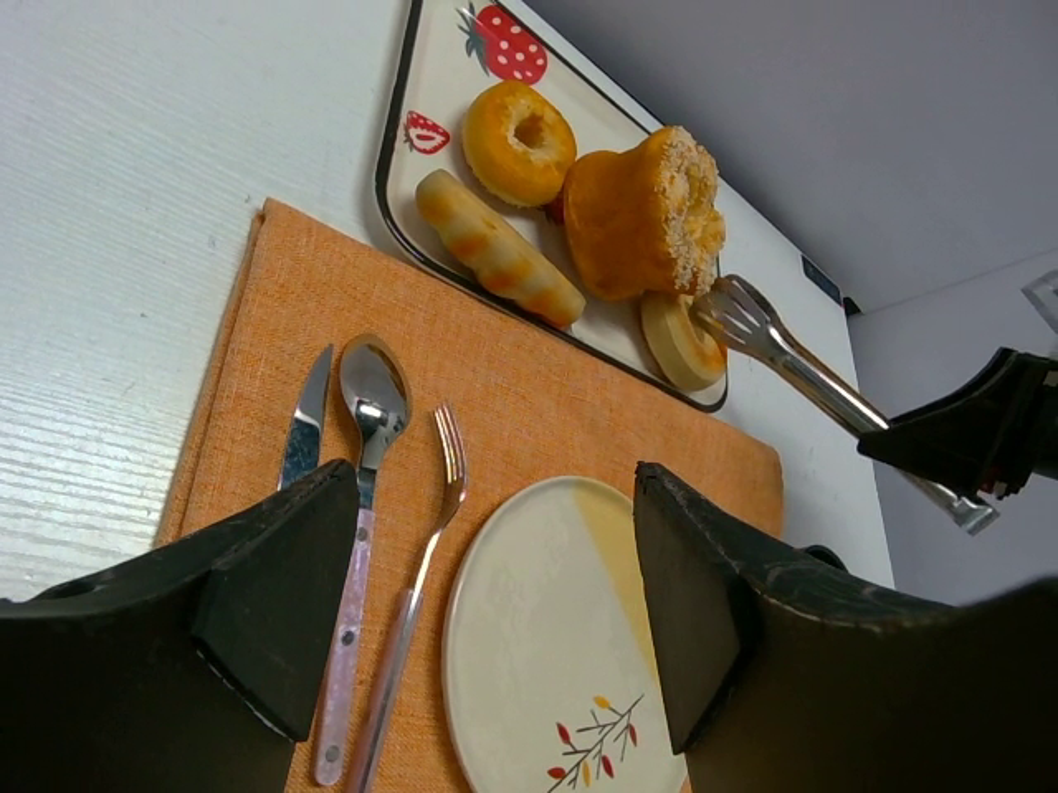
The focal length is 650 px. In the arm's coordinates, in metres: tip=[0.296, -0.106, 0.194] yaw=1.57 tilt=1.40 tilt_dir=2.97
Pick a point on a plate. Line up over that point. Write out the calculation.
Plate: pixel (552, 694)
Spot straight below the gripper: (217, 575)
Error right in the picture ≈ 0.184 m
Error up in the picture ≈ -0.041 m
Picture right, in the arm's axes = (cos(yaw), sin(yaw)) = (cos(1.57), sin(1.57)) = (0.001, 1.000)
Picture up, in the arm's axes = (-sin(yaw), cos(yaw)) = (-1.000, 0.001)
Move = error right · picture right + error up · picture up = 0.184 · (0.001, 1.000) + (-0.041) · (-1.000, 0.001) = (0.041, 0.184) m
New position = tip + move = (0.296, -0.106) + (0.041, 0.184) = (0.337, 0.078) m
Length of the move = √(0.041² + 0.184²) = 0.189 m
Lined up before moving (within 0.02 m)? 0.189 ≥ 0.02, so no
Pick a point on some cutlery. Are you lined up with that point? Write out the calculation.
Cutlery: pixel (384, 694)
Spot straight below the gripper: (217, 575)
Error right in the picture ≈ 0.080 m
Error up in the picture ≈ -0.043 m
Picture right, in the arm's axes = (cos(yaw), sin(yaw)) = (cos(1.57), sin(1.57)) = (0.001, 1.000)
Picture up, in the arm's axes = (-sin(yaw), cos(yaw)) = (-1.000, 0.001)
Move = error right · picture right + error up · picture up = 0.080 · (0.001, 1.000) + (-0.043) · (-1.000, 0.001) = (0.043, 0.080) m
New position = tip + move = (0.296, -0.106) + (0.043, 0.080) = (0.339, -0.026) m
Length of the move = √(0.043² + 0.080²) = 0.091 m
Lined up (within 0.02 m)? 0.091 ≥ 0.02, so no
